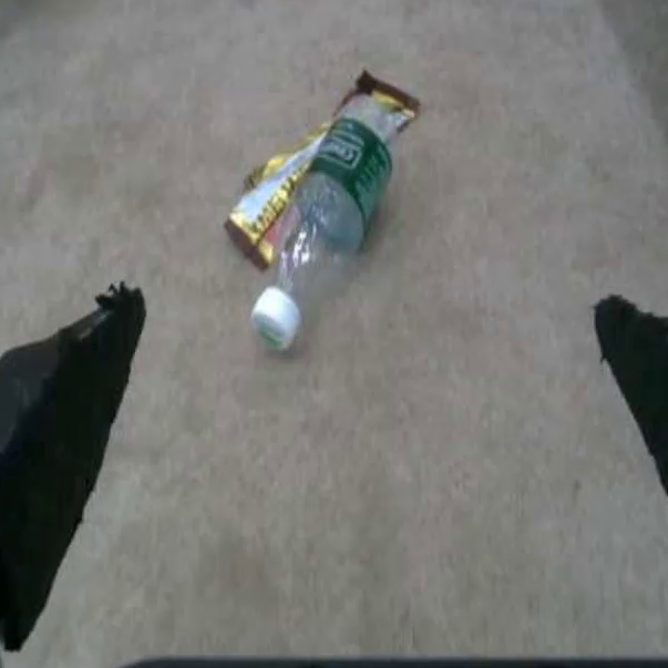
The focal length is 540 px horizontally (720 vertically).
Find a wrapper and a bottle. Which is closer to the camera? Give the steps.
Wrapper: pixel (268, 207), depth ≈ 46.1 cm
Bottle: pixel (327, 219), depth ≈ 39.9 cm
Compare the depths: 39.9 < 46.1
Closer to the camera: bottle
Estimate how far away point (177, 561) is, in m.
0.326
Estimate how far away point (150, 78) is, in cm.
67.3
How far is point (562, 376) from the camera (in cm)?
34.7
